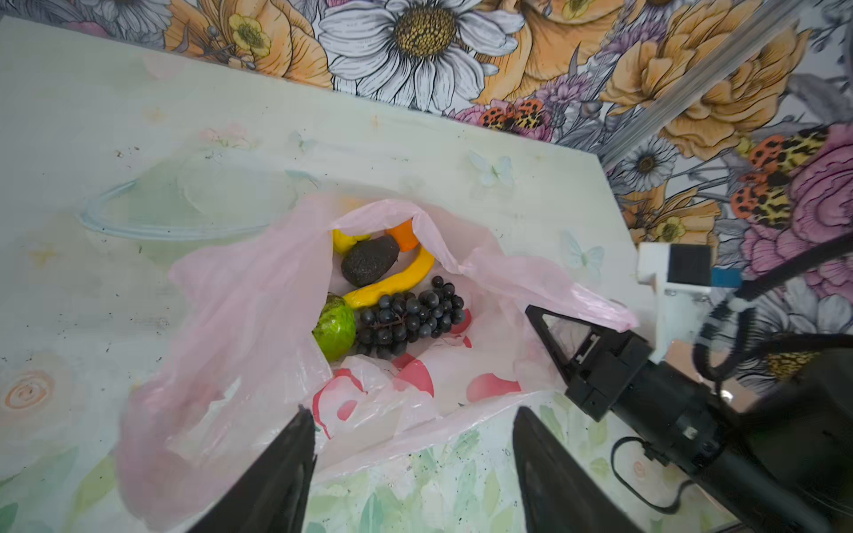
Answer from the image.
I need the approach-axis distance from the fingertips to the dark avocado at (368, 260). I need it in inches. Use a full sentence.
Moving straight along its axis, the tool tip reaches the level of the dark avocado at (368, 260) after 11.4 in.
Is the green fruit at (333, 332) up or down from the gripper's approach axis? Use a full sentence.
In gripper coordinates, the vertical direction toward the green fruit at (333, 332) is down.
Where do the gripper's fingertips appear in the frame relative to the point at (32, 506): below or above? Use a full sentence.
The gripper's fingertips appear above the point at (32, 506) in the frame.
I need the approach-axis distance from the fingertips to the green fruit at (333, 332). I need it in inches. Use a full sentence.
Moving straight along its axis, the tool tip reaches the level of the green fruit at (333, 332) after 7.6 in.
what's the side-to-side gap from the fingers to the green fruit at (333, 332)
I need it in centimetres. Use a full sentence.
The side offset from the fingertips to the green fruit at (333, 332) works out to 8.6 cm to the left.
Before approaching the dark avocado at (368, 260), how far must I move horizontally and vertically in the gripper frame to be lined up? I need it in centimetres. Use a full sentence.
To center the dark avocado at (368, 260) on the tool axis, the gripper moves 5.8 cm to the left and 9.2 cm down.
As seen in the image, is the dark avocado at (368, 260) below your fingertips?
No.
